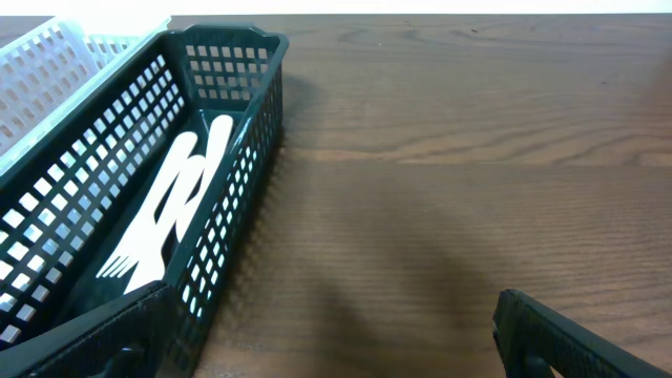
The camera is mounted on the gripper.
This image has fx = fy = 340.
Input: By how much, and which way, is the basket seen at (202,74) off to the side of the gripper? Tell me briefly.
Output: Should be 132 millimetres left.
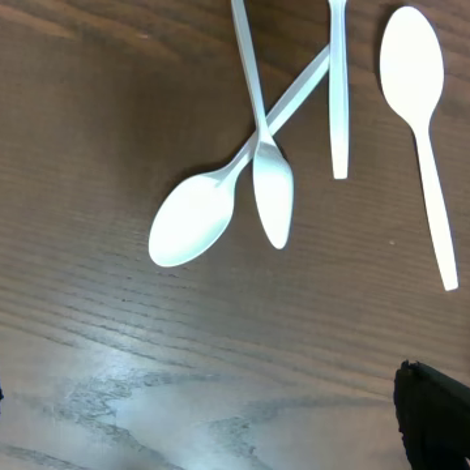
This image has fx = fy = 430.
Input: By how much, and which way, is the spoon seen at (411,51) off to the side of the gripper? Tell me briefly.
Output: Should be 126 millimetres right.
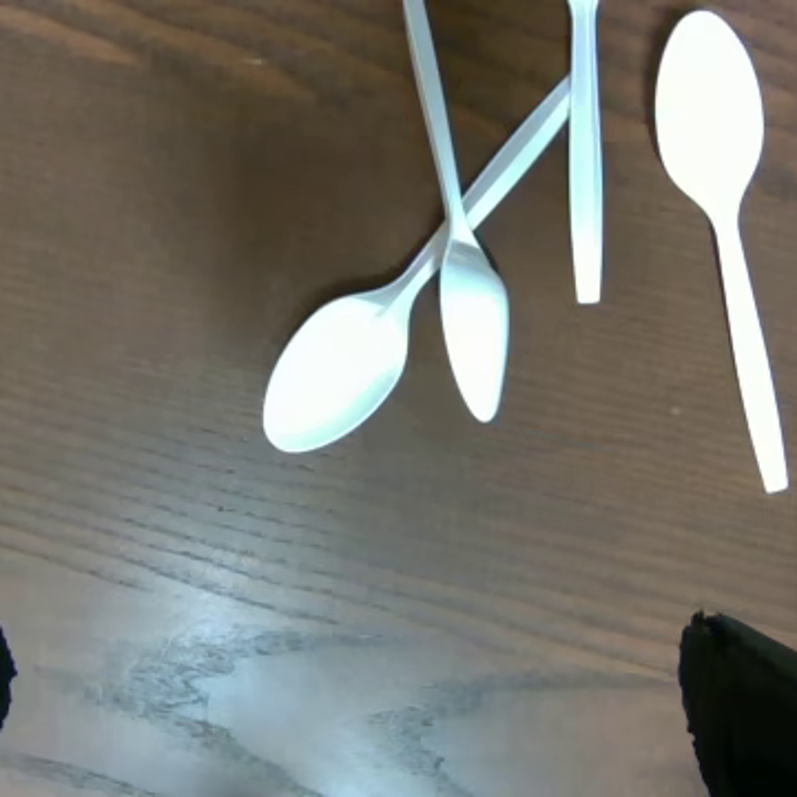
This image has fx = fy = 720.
Input: By how much, and which way, is the spoon seen at (709,87) off to the side of the gripper? Tell me briefly.
Output: Should be 127 millimetres right.
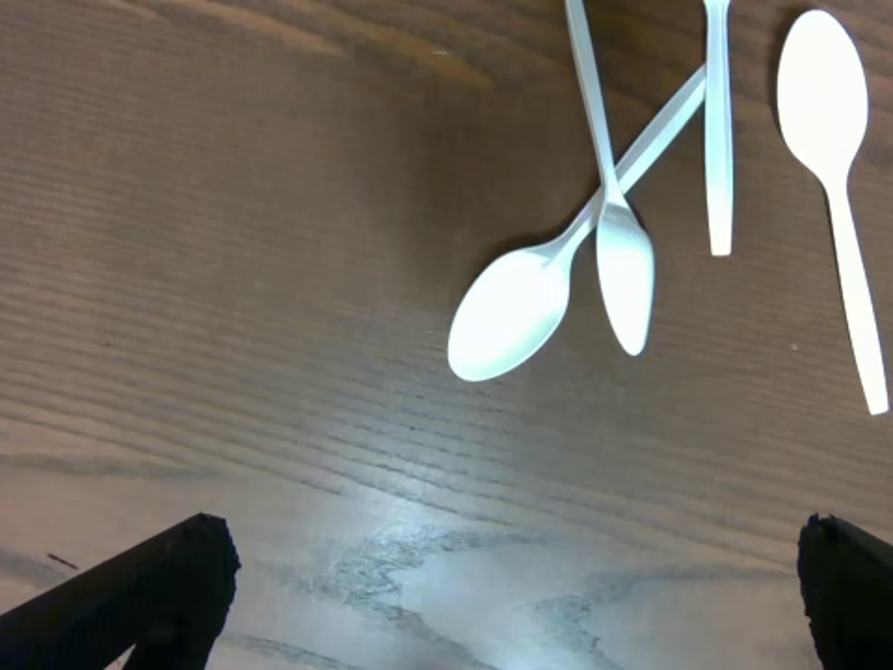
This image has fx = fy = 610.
Input: By how much, and which way, is the spoon seen at (823,75) off to the side of the gripper? Tell me briefly.
Output: Should be 127 millimetres right.
